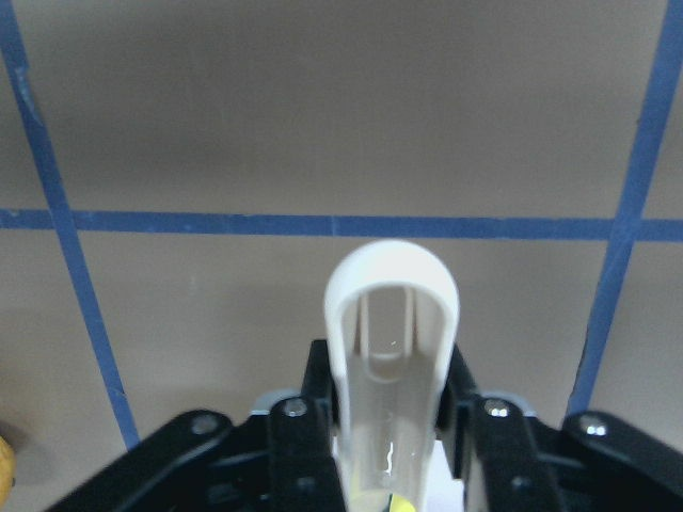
From where the camera is, is the point at (404, 413) the more distant one compared to the point at (487, 174)?
(A) Yes
(B) No
-> (B) No
Which of the point at (80, 64) and the point at (537, 462) is at the greater distance from the camera?
(A) the point at (537, 462)
(B) the point at (80, 64)
-> (B) the point at (80, 64)
Say the depth of the point at (254, 337).
(A) 46.4 centimeters
(B) 23.7 centimeters
-> (B) 23.7 centimeters
